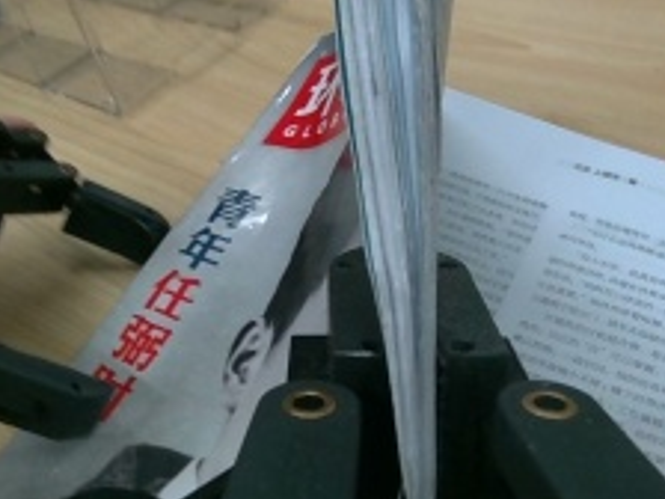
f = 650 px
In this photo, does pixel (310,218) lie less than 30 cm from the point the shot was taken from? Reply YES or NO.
YES
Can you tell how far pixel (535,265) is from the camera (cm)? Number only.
22.6
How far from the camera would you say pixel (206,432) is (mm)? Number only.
198
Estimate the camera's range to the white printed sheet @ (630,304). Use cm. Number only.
20.9
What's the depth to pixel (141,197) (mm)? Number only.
291
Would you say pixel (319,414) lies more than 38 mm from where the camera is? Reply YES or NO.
YES
